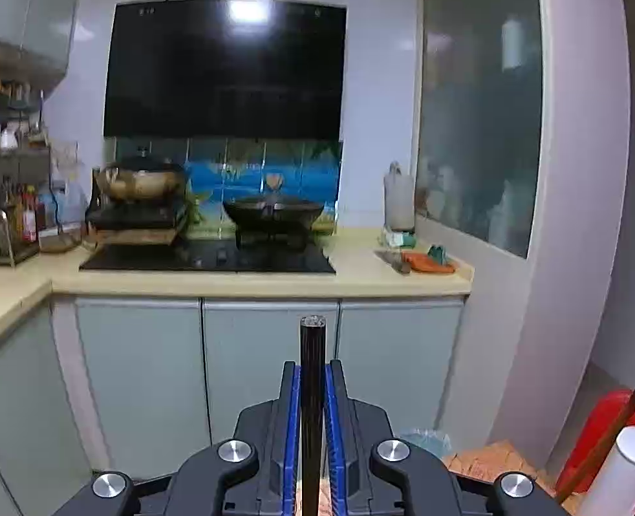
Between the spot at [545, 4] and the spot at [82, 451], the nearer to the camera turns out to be the spot at [545, 4].
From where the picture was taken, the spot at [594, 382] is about 197 centimeters away.
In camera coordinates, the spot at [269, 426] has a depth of 9 centimeters.
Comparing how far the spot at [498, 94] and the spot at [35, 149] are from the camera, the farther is the spot at [35, 149].
